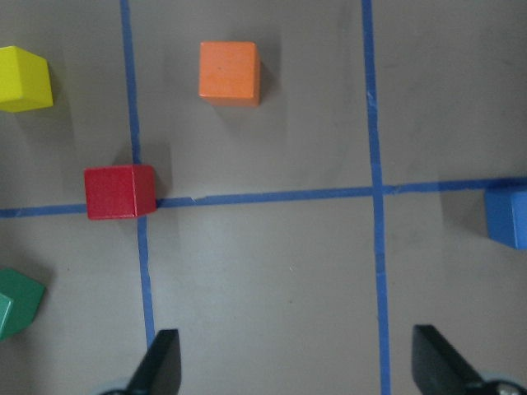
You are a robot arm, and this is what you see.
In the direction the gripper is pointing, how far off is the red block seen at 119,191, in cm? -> 19.7 centimeters.
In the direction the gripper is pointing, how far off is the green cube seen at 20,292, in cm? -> 22.5 centimeters.
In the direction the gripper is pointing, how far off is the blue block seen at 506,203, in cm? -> 18.0 centimeters.
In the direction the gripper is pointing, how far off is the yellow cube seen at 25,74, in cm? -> 21.6 centimeters.
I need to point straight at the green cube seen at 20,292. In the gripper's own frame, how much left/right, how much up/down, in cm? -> Left by 26.3 centimeters and down by 6.0 centimeters.
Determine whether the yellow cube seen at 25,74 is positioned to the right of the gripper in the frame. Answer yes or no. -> No.
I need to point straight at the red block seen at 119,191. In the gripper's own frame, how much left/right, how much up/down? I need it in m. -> Left by 0.147 meters and up by 0.046 meters.
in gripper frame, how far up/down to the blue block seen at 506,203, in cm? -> Up by 3.6 centimeters.
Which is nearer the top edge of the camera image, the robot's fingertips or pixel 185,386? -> The robot's fingertips.
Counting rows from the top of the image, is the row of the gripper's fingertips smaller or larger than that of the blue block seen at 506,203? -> Larger.
